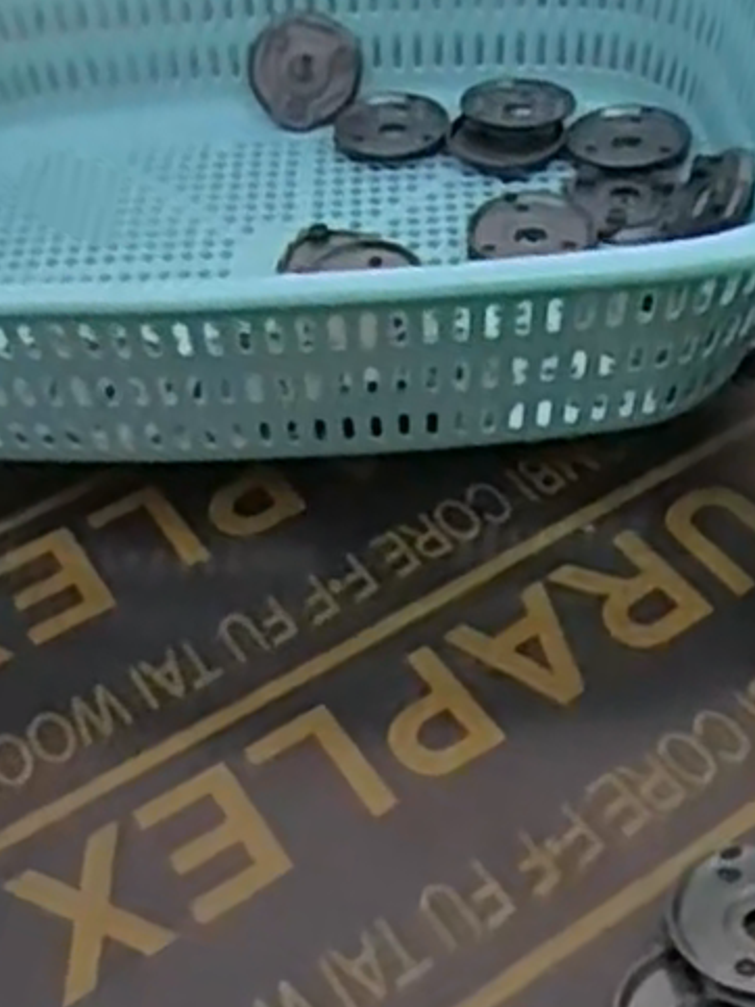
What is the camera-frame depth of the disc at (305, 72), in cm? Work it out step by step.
Edges: (303, 12), (303, 132)
Real size parallel to the image plane ~ 4.6 cm
Size in the image = 132 - 12 = 120 px
Focal length ~ 1410 px
Depth = focal length * real size / size in the image = 1410 * 4.6 / 120 = 54.0 cm
